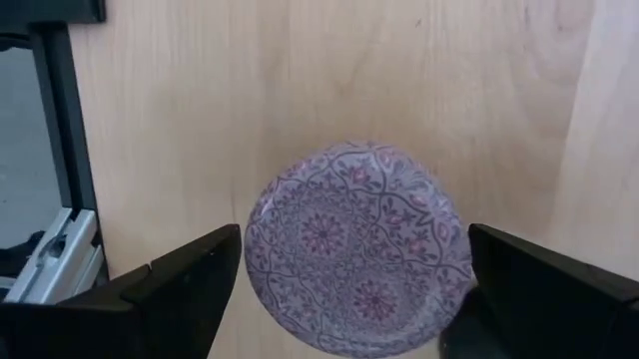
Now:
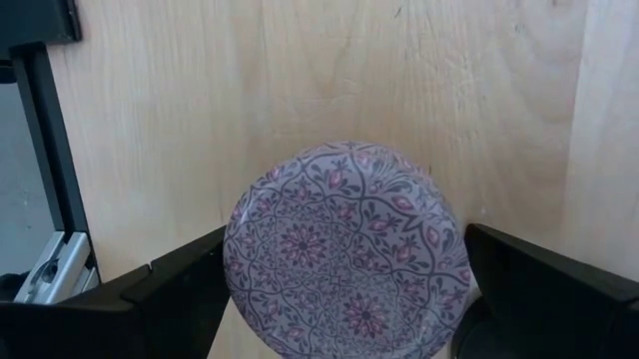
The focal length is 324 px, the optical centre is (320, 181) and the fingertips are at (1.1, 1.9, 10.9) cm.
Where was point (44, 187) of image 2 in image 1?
[54, 163]
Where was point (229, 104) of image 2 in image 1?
[249, 96]
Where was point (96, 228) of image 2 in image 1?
[105, 207]
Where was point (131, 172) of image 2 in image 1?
[145, 155]
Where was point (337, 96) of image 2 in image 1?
[355, 96]
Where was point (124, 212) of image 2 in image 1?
[135, 194]
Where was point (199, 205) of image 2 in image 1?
[211, 194]
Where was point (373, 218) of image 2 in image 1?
[390, 213]
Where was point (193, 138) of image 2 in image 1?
[210, 127]
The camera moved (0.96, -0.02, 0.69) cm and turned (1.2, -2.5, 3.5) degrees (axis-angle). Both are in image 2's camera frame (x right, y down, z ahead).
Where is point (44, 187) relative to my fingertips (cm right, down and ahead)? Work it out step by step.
In image 1: (54, 163)
Lens distortion: small
With the camera's turn undone = (54, 163) rotated by (-1.2, 2.5, -3.5) degrees = (77, 186)
Shift in x = 77 - 44 = 33 px
Pixels from centre = 77 - 320 = -243 px
Depth = (focal length * move right - pixels from centre * move ahead) / shift = (324 * 0.96 - (-243) * 0.69) / 33 = (311.04 - (-167.67)) / 33 = 478.71 / 33 = 14.5 cm
Right of the camera ~ -12.5 cm
Down from the camera ~ 0.3 cm
Offset = (right, down, depth) - fingertips = (-12.5, 0.3, 14.5) - (1.1, 1.9, 10.9) = (-13.6, -1.6, 3.6) cm
Would the fingertips close on that exact spot? no
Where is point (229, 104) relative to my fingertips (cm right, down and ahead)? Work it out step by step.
In image 1: (249, 96)
Lens distortion: small
With the camera's turn undone = (249, 96) rotated by (-1.2, 2.5, -3.5) degrees = (259, 108)
Shift in x = 259 - 229 = 30 px
Pixels from centre = 259 - 320 = -61 px
Depth = (focal length * move right - pixels from centre * move ahead) / shift = (324 * 0.96 - (-61) * 0.69) / 30 = (311.04 - (-42.09)) / 30 = 353.13 / 30 = 11.8 cm
Right of the camera = (x - centre x) * depth / focal length = (229 - 320) * 11.8 / 324 = -3.3 cm
Down from the camera = (y - centre y) * depth / focal length = (104 - 181) * 11.8 / 324 = -2.8 cm
Offset = (right, down, depth) - fingertips = (-3.3, -2.8, 11.8) - (1.1, 1.9, 10.9) = (-4.4, -4.7, 0.9) cm
Would the fingertips close on that exact spot? no
